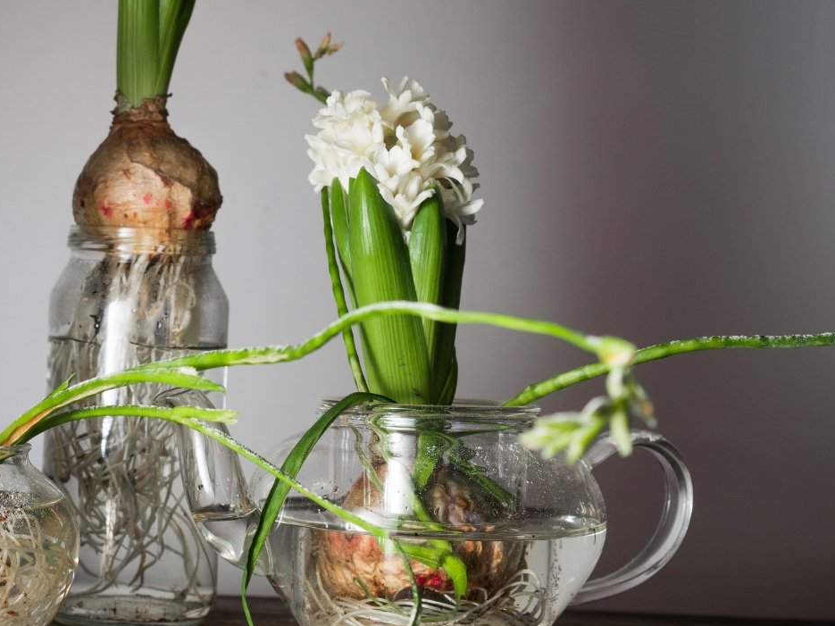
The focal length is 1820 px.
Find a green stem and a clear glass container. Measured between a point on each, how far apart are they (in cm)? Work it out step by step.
Green stem: at (363, 313), depth ≈ 62.8 cm
Clear glass container: at (439, 513), depth ≈ 75.2 cm
Offset across the image ≈ 9.5 cm
Depth offset = 75.2 - 62.8 = 12.4 cm
Straight-line distance = √(offset across the image² + depth offset²) = √(9.5² + 12.4²) = 15.6 cm
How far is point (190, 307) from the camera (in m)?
0.89
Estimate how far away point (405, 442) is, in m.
0.76
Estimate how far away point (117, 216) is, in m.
0.89
